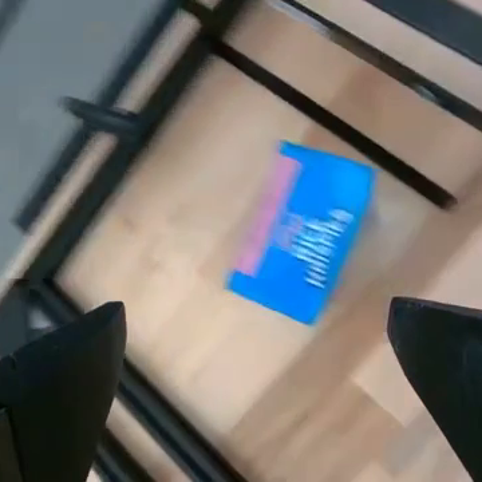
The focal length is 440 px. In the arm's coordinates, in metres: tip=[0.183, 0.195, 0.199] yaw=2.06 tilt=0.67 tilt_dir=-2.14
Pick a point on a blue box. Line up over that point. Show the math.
Blue box: pixel (301, 276)
Spot straight below the gripper: (343, 336)
Offset right in the picture: about -0.007 m
Offset up in the picture: about 0.027 m
Picture right, in the arm's axes = (cos(yaw), sin(yaw)) = (cos(2.06), sin(2.06)) = (-0.470, 0.883)
Picture up, in the arm's axes = (-sin(yaw), cos(yaw)) = (-0.883, -0.470)
Move = offset right * picture right + offset up * picture up = -0.007 * (-0.470, 0.883) + 0.027 * (-0.883, -0.470) = (-0.021, -0.019) m
Goal = tip + move = (0.183, 0.195) + (-0.021, -0.019) = (0.162, 0.176) m
Length of the move = sqrt((-0.021)^2 + (-0.019)^2) = 0.028 m
Lined up already (within 0.02 m)? 0.028 >= 0.02, so no
